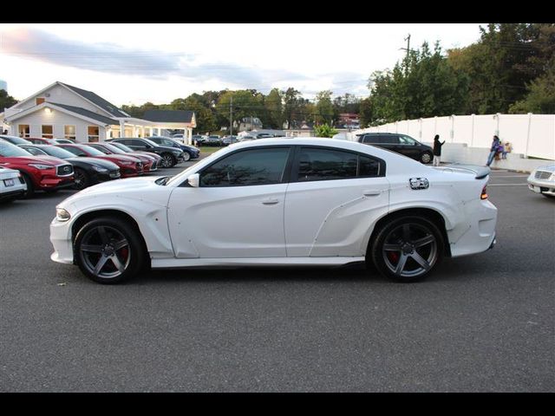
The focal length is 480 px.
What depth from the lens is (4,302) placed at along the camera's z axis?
182 inches

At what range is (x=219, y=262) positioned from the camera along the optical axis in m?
5.14

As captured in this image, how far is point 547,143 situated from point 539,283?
1870 cm

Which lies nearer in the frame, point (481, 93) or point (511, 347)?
point (511, 347)

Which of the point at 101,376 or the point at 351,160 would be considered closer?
the point at 101,376

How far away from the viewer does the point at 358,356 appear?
3498 millimetres

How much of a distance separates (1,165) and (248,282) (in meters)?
9.45

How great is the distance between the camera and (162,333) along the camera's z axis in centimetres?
393

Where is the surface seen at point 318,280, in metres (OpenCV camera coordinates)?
(0.46, 0.80, 5.33)

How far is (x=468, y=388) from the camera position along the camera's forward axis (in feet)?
9.98

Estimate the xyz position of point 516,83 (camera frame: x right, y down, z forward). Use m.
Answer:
(27.32, -14.23, 54.88)

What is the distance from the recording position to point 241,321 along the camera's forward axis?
4.18 metres

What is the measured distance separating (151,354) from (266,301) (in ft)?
4.60

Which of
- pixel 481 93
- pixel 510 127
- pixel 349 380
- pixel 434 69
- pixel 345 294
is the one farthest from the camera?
pixel 481 93

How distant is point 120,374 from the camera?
10.6 feet

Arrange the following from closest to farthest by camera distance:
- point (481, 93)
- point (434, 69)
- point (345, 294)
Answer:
point (345, 294) < point (434, 69) < point (481, 93)

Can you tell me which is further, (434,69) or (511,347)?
(434,69)

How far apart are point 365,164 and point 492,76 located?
57.2 metres

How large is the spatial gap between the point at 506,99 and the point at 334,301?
57.8 meters

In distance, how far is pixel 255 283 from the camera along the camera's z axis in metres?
5.20

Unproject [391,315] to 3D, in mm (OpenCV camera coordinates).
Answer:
(1019, 965, 4289)

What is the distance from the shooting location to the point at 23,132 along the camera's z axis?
128ft

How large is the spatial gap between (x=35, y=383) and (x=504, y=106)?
6098 cm
